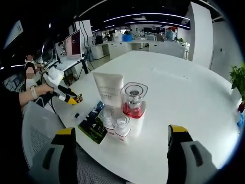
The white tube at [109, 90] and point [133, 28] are 221.1 inches apart.
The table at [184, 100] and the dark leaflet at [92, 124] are 15.5 inches apart.
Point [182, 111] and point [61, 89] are 21.4 inches apart.
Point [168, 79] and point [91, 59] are 141.6 inches apart.
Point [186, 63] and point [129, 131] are 36.2 inches apart.
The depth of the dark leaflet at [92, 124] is 10.0 inches.
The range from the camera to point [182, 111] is 9.6 inches.
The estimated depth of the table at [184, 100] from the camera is 11.2 inches.
